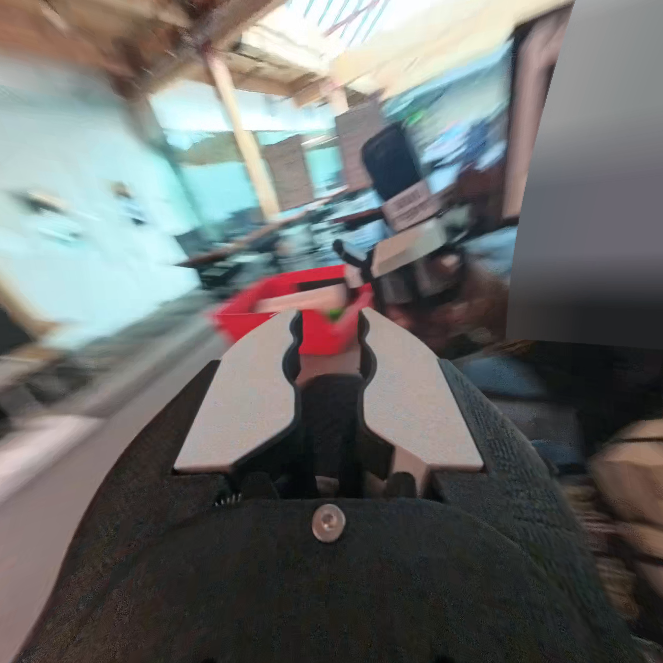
(1) Camera-to-point at (40, 22) range?
[a] 3.16 meters [b] 5.42 meters
Solution: a
(2) Distance of the point at (220, 633) from the lens?
[a] 0.06 meters [b] 0.04 meters [c] 0.02 meters
Solution: b
(3) How far away from the viewer does the point at (92, 421) sit?
[a] 1.24 meters [b] 0.82 meters [c] 0.55 meters [d] 0.36 meters
Solution: c
(4) Say the depth of the point at (212, 38).
[a] 3.68 meters [b] 1.69 meters [c] 0.77 meters [d] 0.36 meters
Solution: a
(5) How far does the camera sit from the point at (107, 153)?
[a] 4.38 meters [b] 2.27 meters [c] 8.44 meters [d] 16.29 meters
Solution: a
